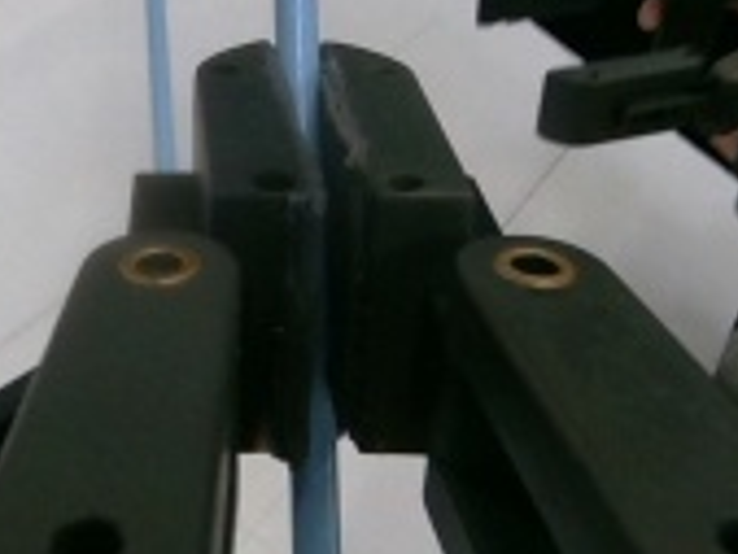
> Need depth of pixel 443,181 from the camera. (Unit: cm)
8.8
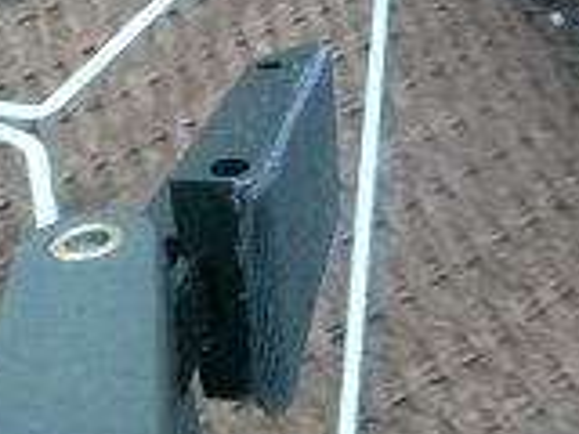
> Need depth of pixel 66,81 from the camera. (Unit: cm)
31.5
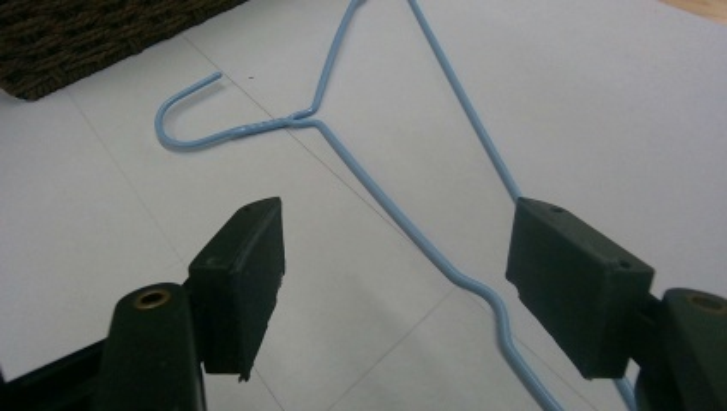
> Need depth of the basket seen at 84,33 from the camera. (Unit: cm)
25.3
